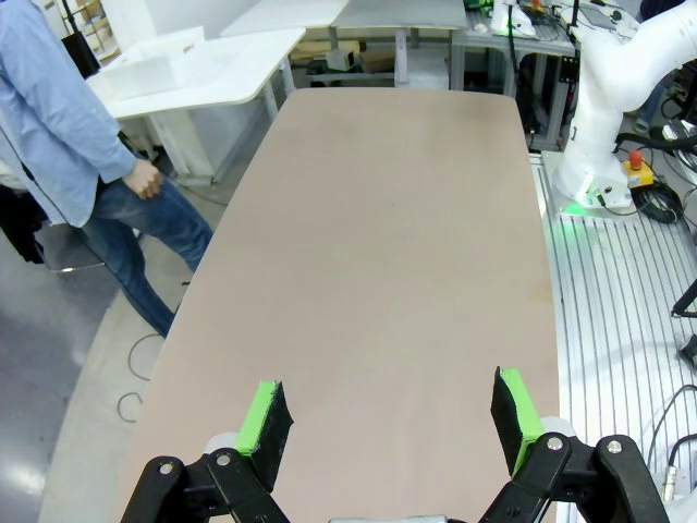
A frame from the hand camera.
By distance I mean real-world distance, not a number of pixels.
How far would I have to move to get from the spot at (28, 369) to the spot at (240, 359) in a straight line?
1958 millimetres

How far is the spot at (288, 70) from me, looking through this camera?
1945 millimetres

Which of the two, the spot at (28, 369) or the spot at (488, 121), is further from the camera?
The spot at (28, 369)

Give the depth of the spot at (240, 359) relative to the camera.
564 millimetres

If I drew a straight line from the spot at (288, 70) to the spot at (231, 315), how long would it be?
1764 millimetres

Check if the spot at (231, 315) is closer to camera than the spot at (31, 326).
Yes

